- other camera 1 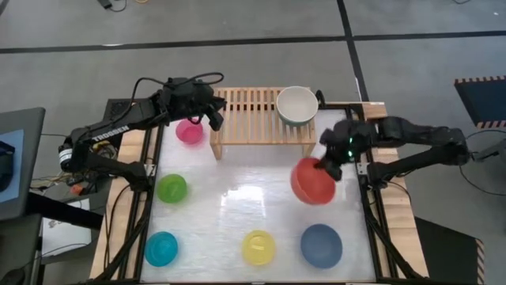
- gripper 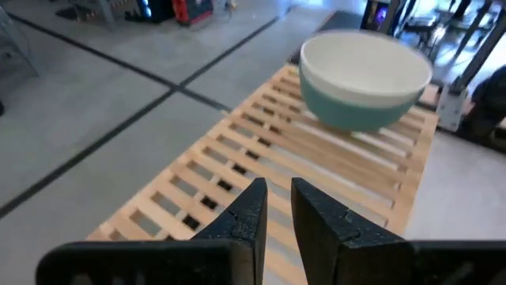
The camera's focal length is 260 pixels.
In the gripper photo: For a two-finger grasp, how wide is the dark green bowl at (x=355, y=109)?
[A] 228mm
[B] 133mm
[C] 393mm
[B] 133mm
